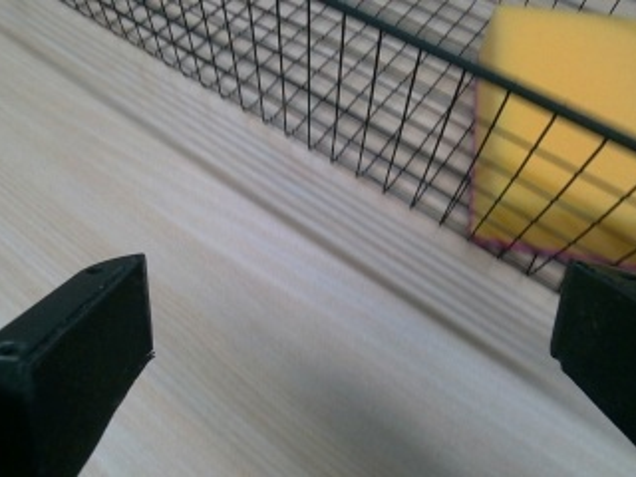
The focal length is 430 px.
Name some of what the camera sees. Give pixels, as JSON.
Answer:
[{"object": "sponge", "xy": [577, 140]}]

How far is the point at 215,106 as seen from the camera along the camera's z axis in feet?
0.687

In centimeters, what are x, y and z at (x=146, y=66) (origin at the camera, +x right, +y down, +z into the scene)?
(-8.9, -8.9, 22.1)

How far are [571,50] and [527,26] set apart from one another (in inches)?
0.82

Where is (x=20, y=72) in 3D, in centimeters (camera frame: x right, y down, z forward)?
(-15.5, -8.7, 21.9)

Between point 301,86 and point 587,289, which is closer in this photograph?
point 587,289

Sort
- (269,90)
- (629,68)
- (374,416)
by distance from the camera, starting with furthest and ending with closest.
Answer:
(269,90) > (629,68) > (374,416)

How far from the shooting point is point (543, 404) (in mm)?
150

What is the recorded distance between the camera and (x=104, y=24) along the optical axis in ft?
0.775

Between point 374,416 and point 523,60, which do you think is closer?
point 374,416

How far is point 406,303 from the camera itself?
0.166 m

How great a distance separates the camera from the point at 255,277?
0.169 m

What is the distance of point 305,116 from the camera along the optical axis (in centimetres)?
20.5

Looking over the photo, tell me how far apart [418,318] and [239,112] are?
127 mm

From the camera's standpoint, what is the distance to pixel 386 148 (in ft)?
0.649

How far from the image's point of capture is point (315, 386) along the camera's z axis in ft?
0.496

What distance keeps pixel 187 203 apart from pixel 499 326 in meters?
0.134

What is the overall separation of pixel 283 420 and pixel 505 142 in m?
0.126
